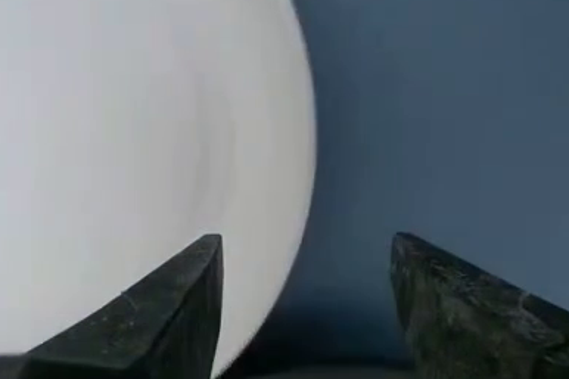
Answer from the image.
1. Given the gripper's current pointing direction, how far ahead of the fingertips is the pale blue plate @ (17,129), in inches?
roughly 1.7 in
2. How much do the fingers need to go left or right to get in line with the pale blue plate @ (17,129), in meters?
left: 0.088 m
